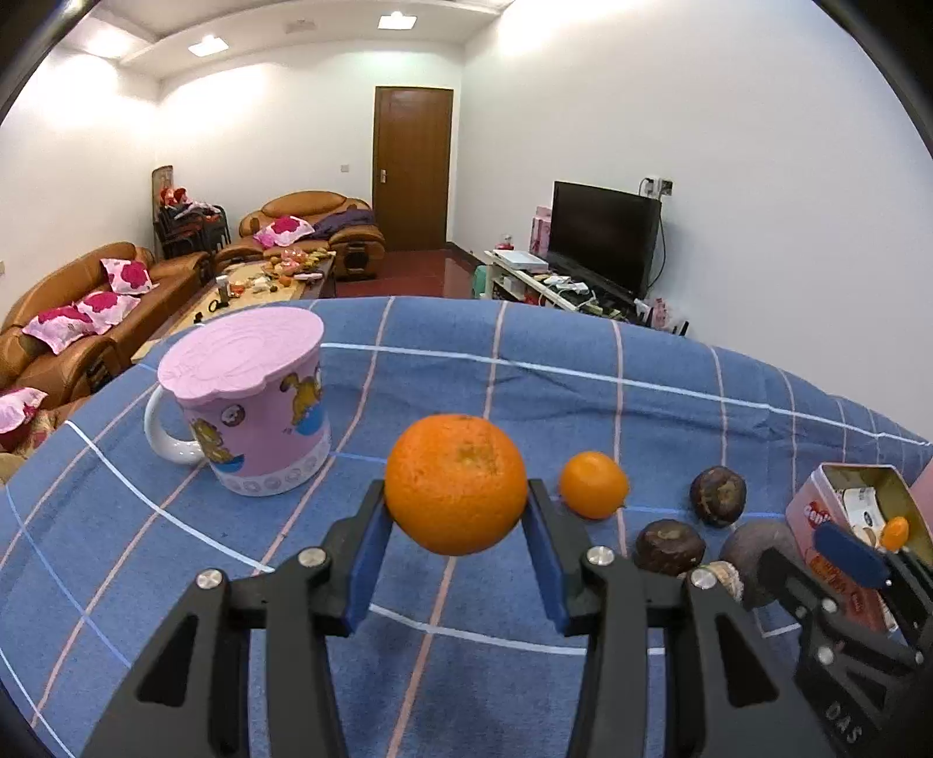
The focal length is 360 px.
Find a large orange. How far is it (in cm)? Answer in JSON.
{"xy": [455, 472], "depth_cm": 9.7}
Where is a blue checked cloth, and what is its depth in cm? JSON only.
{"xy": [568, 406], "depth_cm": 23.3}
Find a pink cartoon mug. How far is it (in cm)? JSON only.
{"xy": [244, 377], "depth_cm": 14.3}
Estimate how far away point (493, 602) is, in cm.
14.3
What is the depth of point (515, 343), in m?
0.25
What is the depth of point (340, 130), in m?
2.94
